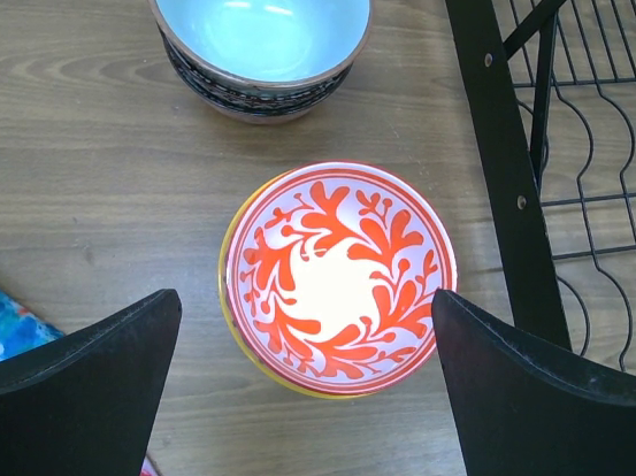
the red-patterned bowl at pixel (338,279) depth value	26 cm
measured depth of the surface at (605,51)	37 cm
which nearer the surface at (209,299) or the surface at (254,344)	The surface at (254,344)
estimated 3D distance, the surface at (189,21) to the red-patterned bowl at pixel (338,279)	16 cm
